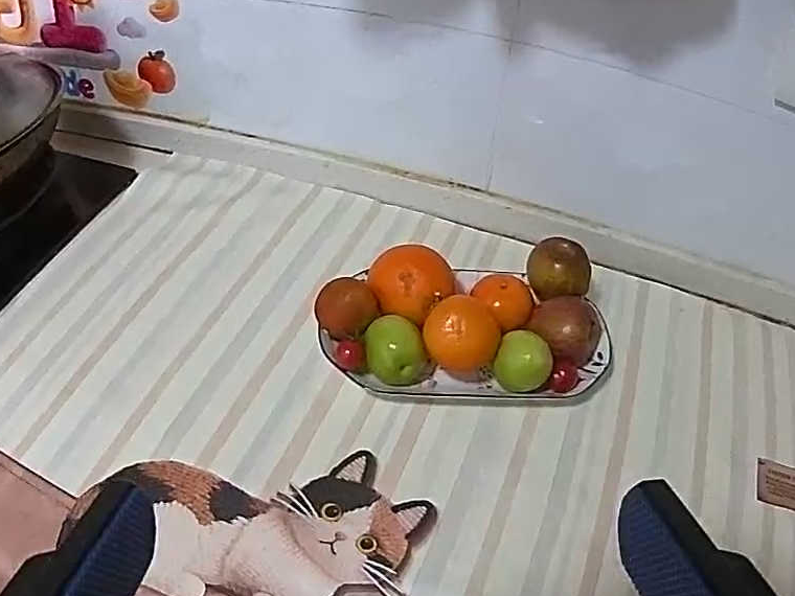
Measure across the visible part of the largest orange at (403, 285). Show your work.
Physical size ≈ 7.3 cm
Opposite edges: (379, 308), (439, 254)
Apparent size = √((439 - 379)² + (308 - 254)²) = 81 px
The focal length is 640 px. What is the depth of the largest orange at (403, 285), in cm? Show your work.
Depth = focal length × physical size / apparent size = 640 × 7.3 / 81 = 57.7 cm
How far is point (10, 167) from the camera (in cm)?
60.0
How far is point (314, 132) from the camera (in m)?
0.745
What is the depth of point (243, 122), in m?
0.770
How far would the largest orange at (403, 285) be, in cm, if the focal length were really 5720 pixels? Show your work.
Depth = focal length × physical size / apparent size = 5720 × 7.3 / 81 = 515.5 cm
